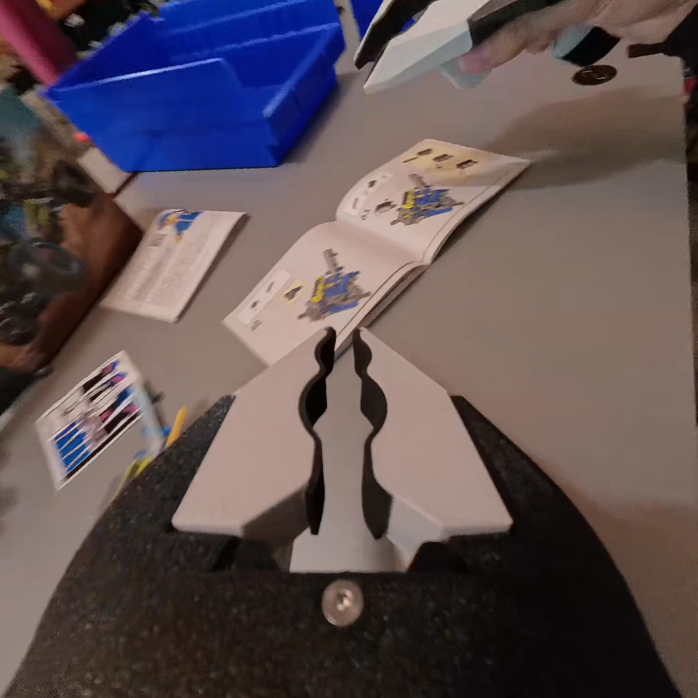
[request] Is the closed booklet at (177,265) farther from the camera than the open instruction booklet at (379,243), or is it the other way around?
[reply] The closed booklet.
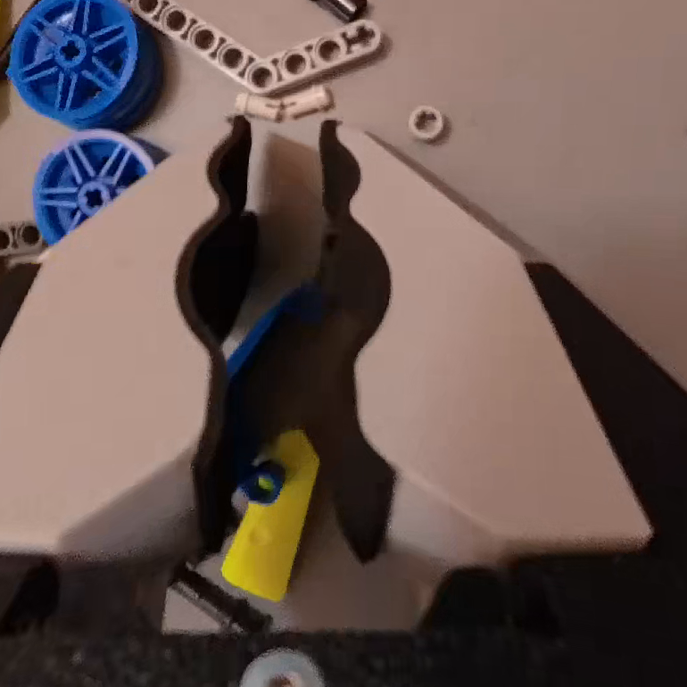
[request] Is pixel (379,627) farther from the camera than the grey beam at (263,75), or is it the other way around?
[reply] Pixel (379,627).
